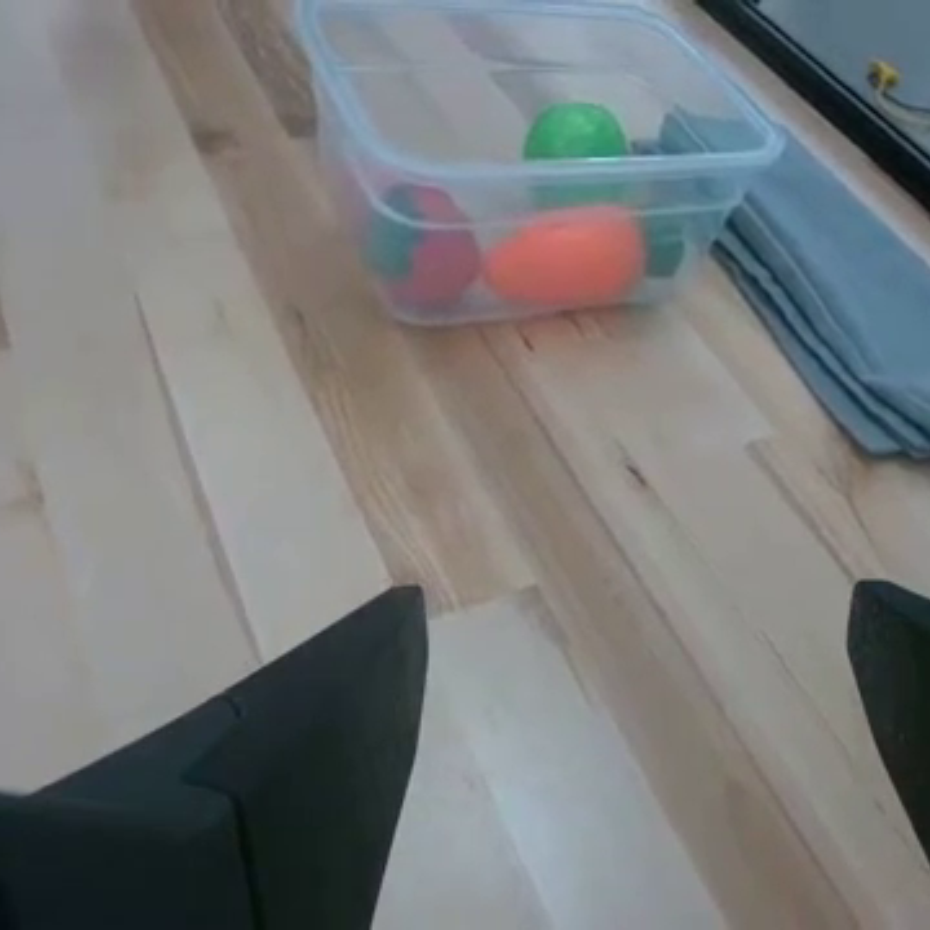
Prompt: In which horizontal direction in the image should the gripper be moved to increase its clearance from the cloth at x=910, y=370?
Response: left

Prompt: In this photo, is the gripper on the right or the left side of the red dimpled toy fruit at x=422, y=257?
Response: right

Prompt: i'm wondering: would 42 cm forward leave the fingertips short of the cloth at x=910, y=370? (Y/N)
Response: N.

